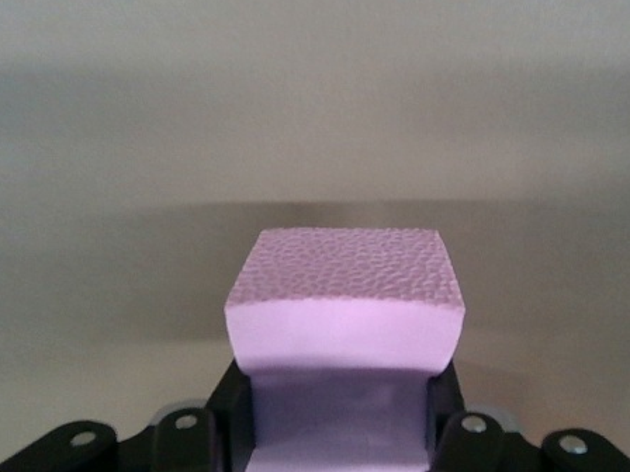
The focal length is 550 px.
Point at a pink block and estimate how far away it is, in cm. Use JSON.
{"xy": [343, 316], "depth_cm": 13.8}
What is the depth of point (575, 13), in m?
0.231
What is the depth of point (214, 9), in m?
0.222
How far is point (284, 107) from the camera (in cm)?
23.7
